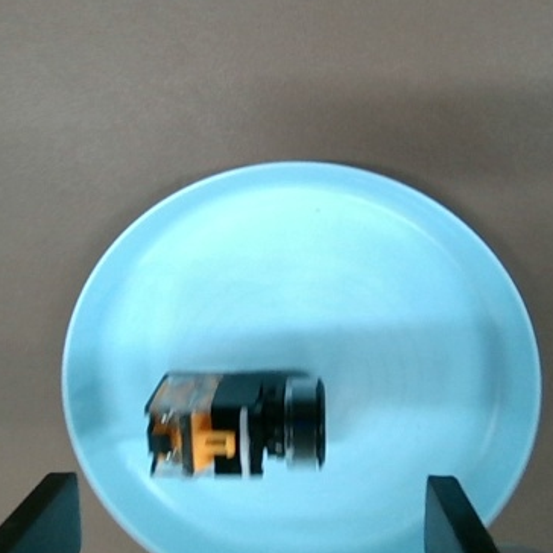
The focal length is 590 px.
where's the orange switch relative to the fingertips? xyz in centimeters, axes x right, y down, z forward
(-0.9, -1.0, 4.8)

